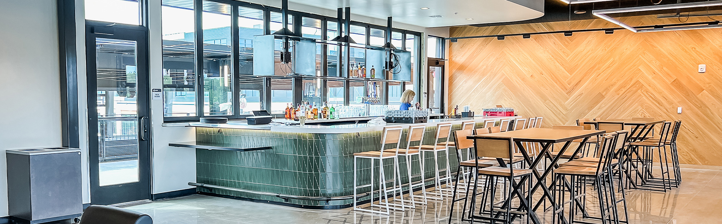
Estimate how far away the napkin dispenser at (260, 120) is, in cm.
672.3
